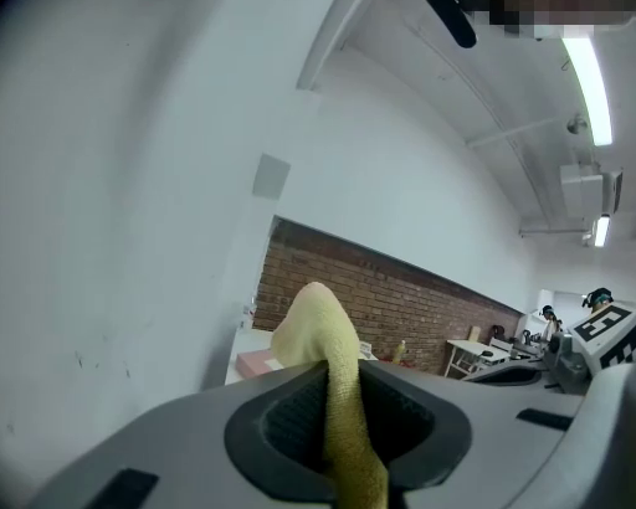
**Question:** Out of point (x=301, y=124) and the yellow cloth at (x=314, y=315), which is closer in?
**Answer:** The yellow cloth at (x=314, y=315) is in front.

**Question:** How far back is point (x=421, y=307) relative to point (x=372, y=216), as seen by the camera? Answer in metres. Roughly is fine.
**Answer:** Looks like 0.4 m.

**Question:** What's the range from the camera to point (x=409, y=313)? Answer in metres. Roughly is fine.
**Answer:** I'd estimate 1.6 m.

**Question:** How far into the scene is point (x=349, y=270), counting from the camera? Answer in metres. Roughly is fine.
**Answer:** 1.4 m or so.

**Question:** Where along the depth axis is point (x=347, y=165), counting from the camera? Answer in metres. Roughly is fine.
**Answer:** 1.2 m.

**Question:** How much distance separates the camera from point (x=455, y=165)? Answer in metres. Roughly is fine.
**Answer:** It's about 1.6 m away.

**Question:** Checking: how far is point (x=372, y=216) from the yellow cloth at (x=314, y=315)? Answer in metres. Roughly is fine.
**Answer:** approx 1.3 m

